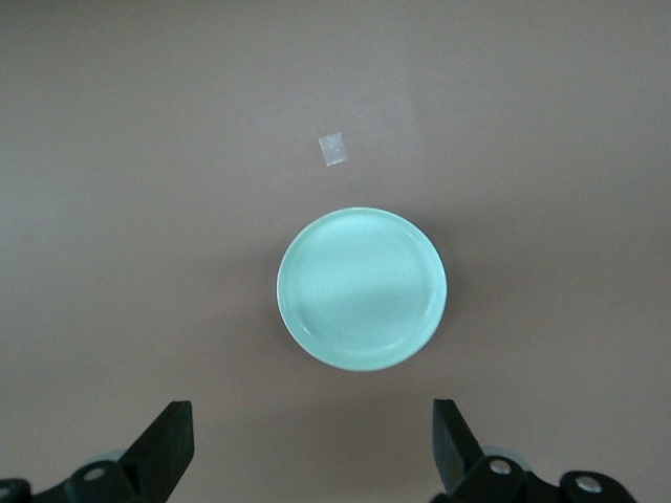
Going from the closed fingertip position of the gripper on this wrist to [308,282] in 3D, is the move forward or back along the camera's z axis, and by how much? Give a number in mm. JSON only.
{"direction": "forward", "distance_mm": 297}

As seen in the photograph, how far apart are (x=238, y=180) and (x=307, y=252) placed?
108mm

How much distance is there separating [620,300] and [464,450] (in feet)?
1.447

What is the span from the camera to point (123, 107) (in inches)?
16.99

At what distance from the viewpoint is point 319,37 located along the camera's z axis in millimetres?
413

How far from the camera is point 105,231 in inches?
18.05

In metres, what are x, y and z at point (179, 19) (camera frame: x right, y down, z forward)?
(-0.163, -0.243, 0.413)

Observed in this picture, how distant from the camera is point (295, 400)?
1.613 ft

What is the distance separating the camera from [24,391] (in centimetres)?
50.1

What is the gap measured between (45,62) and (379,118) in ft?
1.170

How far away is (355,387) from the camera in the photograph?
48.6 centimetres

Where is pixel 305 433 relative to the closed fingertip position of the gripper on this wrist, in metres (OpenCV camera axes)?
(-0.031, 0.157, 0.335)

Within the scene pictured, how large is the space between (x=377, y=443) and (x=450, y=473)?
0.408 m

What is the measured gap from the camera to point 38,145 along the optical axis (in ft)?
1.451

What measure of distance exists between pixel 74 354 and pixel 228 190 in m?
0.280

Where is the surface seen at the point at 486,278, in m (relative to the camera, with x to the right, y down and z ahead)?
(0.166, 0.025, 0.455)

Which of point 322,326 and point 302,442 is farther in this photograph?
point 302,442

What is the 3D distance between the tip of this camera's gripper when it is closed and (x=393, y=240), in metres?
0.304

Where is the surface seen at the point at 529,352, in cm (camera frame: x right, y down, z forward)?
(22.2, 11.2, 47.0)

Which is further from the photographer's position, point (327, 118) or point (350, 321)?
point (350, 321)

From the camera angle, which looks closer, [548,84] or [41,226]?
[548,84]

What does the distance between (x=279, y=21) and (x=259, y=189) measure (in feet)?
0.562

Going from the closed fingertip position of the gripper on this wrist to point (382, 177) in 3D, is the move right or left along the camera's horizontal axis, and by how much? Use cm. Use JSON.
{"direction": "right", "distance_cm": 5.7}

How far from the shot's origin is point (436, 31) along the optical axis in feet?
1.338

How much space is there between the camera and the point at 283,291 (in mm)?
451
